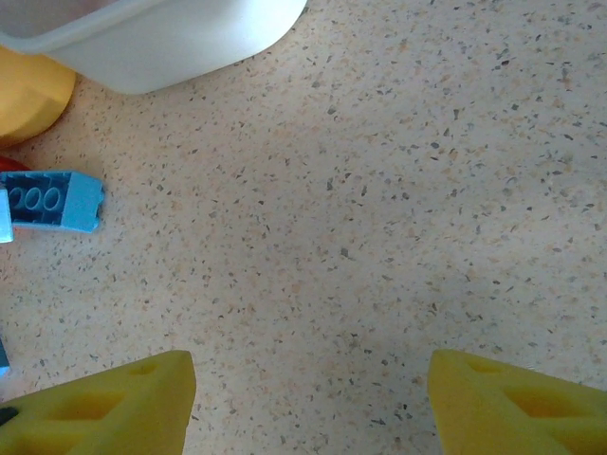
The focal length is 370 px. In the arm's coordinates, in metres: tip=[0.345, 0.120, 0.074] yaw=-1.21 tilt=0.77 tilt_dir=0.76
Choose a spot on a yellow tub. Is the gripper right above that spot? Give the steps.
Yellow tub: at (36, 85)
Going straight down, the gripper lands at: (364, 350)
Gap right in the picture ≈ -0.182 m
Gap up in the picture ≈ 0.147 m
Picture right, in the arm's axes = (cos(yaw), sin(yaw)) = (cos(-1.21), sin(-1.21)) = (0.353, -0.936)
Picture up, in the arm's axes = (-sin(yaw), cos(yaw)) = (0.936, 0.353)
Move = gap right × picture right + gap up × picture up = -0.182 × (0.353, -0.936) + 0.147 × (0.936, 0.353) = (0.073, 0.222) m
Goal = tip + move = (0.345, 0.120) + (0.073, 0.222) = (0.418, 0.342) m
Distance to move = √(0.073² + 0.222²) = 0.234 m
Lined up (within 0.02 m)? 0.234 ≥ 0.02, so no
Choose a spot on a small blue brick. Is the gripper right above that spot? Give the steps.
Small blue brick: at (51, 199)
Going straight down, the gripper lands at: (364, 350)
Gap right in the picture ≈ -0.169 m
Gap up in the picture ≈ 0.078 m
Picture right, in the arm's axes = (cos(yaw), sin(yaw)) = (cos(-1.21), sin(-1.21)) = (0.353, -0.936)
Picture up, in the arm's axes = (-sin(yaw), cos(yaw)) = (0.936, 0.353)
Move = gap right × picture right + gap up × picture up = -0.169 × (0.353, -0.936) + 0.078 × (0.936, 0.353) = (0.013, 0.186) m
Goal = tip + move = (0.345, 0.120) + (0.013, 0.186) = (0.358, 0.306) m
Distance to move = √(0.013² + 0.186²) = 0.186 m
Lined up (within 0.02 m)? 0.186 ≥ 0.02, so no
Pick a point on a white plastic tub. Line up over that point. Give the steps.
White plastic tub: at (136, 46)
Going straight down, the gripper lands at: (364, 350)
Gap right in the picture ≈ -0.088 m
Gap up in the picture ≈ 0.133 m
Picture right, in the arm's axes = (cos(yaw), sin(yaw)) = (cos(-1.21), sin(-1.21)) = (0.353, -0.936)
Picture up, in the arm's axes = (-sin(yaw), cos(yaw)) = (0.936, 0.353)
Move = gap right × picture right + gap up × picture up = -0.088 × (0.353, -0.936) + 0.133 × (0.936, 0.353) = (0.093, 0.129) m
Goal = tip + move = (0.345, 0.120) + (0.093, 0.129) = (0.438, 0.249) m
Distance to move = √(0.093² + 0.129²) = 0.159 m
Already lined up (within 0.02 m)? 0.159 ≥ 0.02, so no
